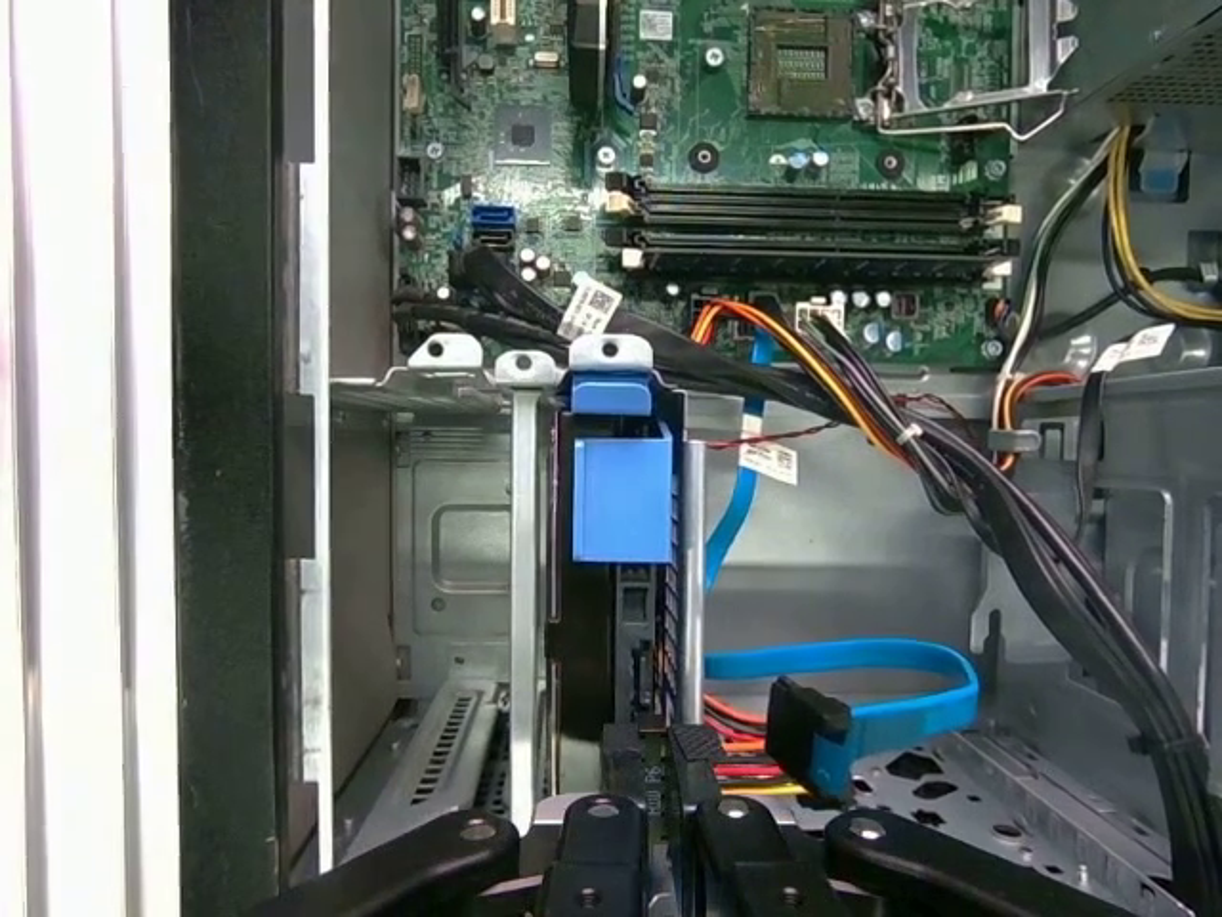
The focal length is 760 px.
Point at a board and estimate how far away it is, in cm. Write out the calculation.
Location: (461, 157)
Opposite edges: (400, 158), (1006, 189)
Apparent size = sqrt((1006 - 400)^2 + (189 - 158)^2) = 607 px
Real size ≈ 24.2 cm
Depth = focal length * real size / apparent size = 760 * 24.2 / 607 = 30.3 cm
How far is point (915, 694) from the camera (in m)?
0.329
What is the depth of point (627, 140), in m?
0.298
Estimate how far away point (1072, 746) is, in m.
0.268
